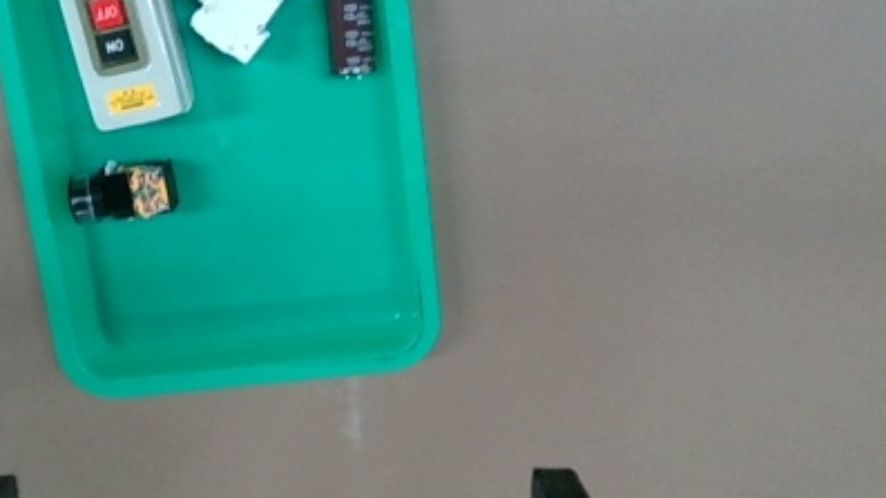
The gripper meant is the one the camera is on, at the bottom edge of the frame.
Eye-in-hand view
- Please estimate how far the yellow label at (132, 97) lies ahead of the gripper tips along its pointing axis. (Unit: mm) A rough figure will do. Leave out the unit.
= 373
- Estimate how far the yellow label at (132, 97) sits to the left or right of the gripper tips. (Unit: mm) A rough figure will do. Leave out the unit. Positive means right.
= -114
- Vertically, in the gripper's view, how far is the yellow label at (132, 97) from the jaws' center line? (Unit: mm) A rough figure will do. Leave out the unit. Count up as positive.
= 69
